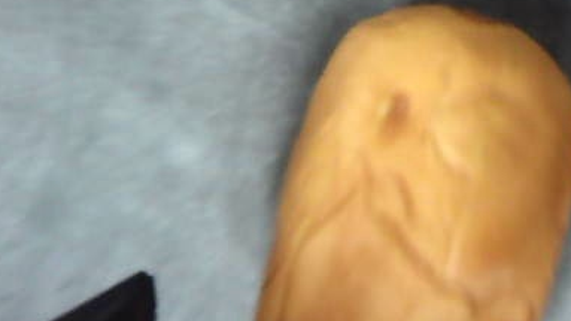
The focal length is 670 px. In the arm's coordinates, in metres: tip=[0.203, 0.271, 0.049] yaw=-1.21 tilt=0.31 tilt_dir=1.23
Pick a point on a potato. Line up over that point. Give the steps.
Potato: at (416, 267)
Where the gripper would land: (388, 292)
Offset right in the picture ~ 0.008 m
Offset up in the picture ~ 0.014 m
Picture right, in the arm's axes = (cos(yaw), sin(yaw)) = (cos(-1.21), sin(-1.21)) = (0.353, -0.936)
Picture up, in the arm's axes = (-sin(yaw), cos(yaw)) = (0.936, 0.353)
Move = offset right * picture right + offset up * picture up = 0.008 * (0.353, -0.936) + 0.014 * (0.936, 0.353) = (0.016, -0.003) m
Goal = tip + move = (0.203, 0.271) + (0.016, -0.003) = (0.219, 0.268) m
Length of the move = sqrt(0.016**2 + (-0.003)**2) = 0.016 m
Already lined up (within 0.02 m)? 0.016 < 0.02, so yes
